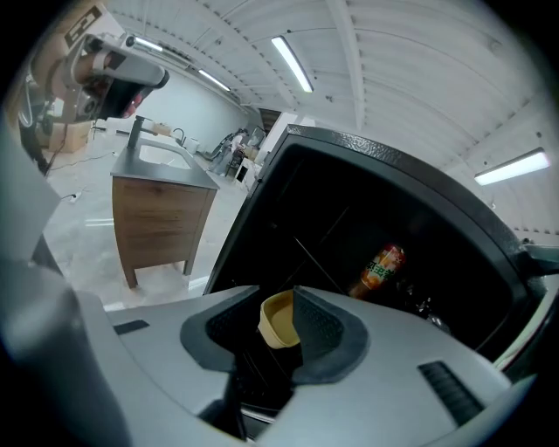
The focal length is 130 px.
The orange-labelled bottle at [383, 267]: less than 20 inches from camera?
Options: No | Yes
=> Yes
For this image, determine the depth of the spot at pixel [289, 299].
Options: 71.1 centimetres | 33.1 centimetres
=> 33.1 centimetres
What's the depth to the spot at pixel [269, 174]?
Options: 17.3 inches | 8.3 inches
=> 8.3 inches
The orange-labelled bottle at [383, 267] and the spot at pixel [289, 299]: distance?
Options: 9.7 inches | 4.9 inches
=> 9.7 inches
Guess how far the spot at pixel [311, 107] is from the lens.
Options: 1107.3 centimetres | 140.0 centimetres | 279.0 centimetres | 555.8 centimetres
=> 279.0 centimetres
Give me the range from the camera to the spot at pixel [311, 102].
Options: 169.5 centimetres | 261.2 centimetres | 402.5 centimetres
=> 261.2 centimetres
